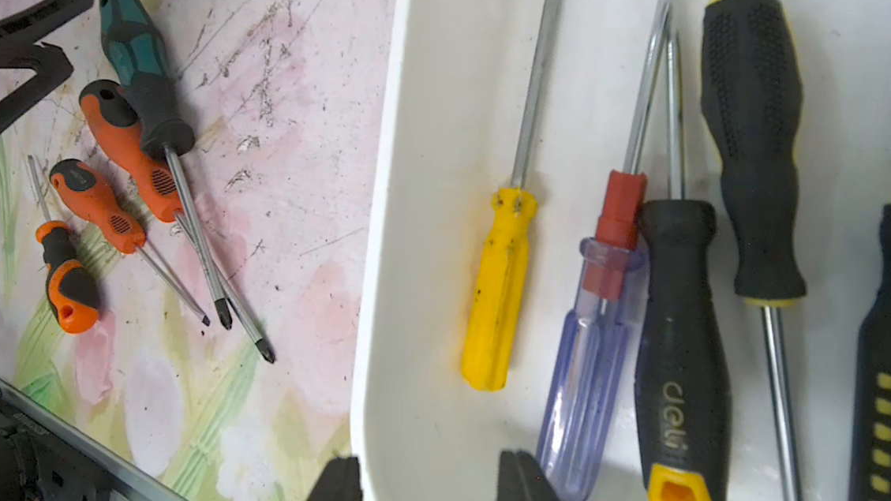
With only the camera's flash as light, would the stubby orange screwdriver near (85,193) receive more flash light than the yellow-handled screwdriver near (506,248)? Return JSON.
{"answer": "no"}

Which way, left or right in the camera view, would the stubby orange screwdriver near (85,193) need to slide to close the horizontal gap with the yellow-handled screwdriver near (506,248)? Return JSON.
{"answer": "right"}

To move the view from the yellow-handled screwdriver near (506,248) over to the stubby orange screwdriver near (85,193), should the camera pan left or right? Return JSON.
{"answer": "left"}

Dragging both straight at the camera, does the yellow-handled screwdriver near (506,248) reach it after the stubby orange screwdriver near (85,193)? Return JSON.
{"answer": "no"}

